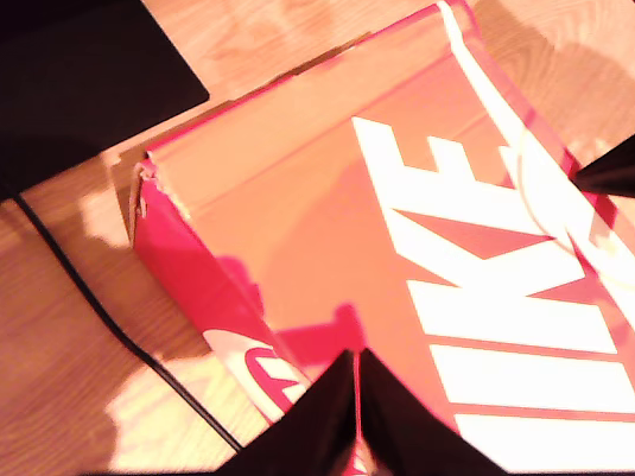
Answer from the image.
Q1. Estimate the camera's range to point (137, 467). In m, please. Reply in plain English.
A1. Looks like 0.283 m.

Q2. Work out how far point (272, 145) is from the camera's viewpoint. In m, please. Reply in plain English.
A2. Looks like 0.238 m.

Q3. What's the camera depth reading for the black mat located at (56, 63)? In m, please. Reply in plain English.
A3. Maybe 0.331 m.

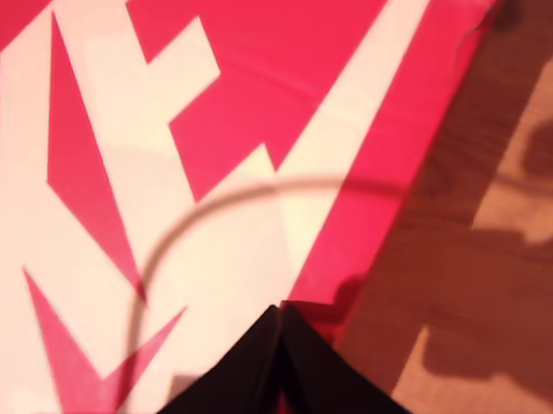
Q4. Estimate the camera's range to point (464, 365). In m, please. Reply in plain English.
A4. Looks like 0.225 m.

Q5. Work out how far the lid located at (137, 171) is from the camera's viewpoint. In m, please. Reply in plain English.
A5. Looks like 0.152 m.

Q6. What's the camera depth reading for point (305, 222)? In m, please. Reply in plain English.
A6. Maybe 0.142 m.

